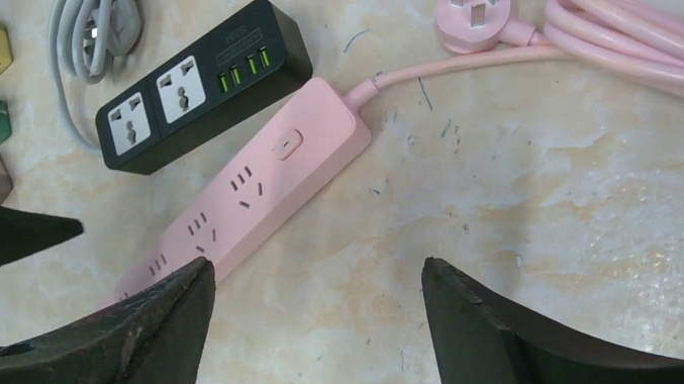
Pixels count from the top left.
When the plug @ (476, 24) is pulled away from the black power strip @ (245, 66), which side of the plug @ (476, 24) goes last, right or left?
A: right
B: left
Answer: B
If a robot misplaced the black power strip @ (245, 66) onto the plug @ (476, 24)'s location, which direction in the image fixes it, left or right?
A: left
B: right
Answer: A
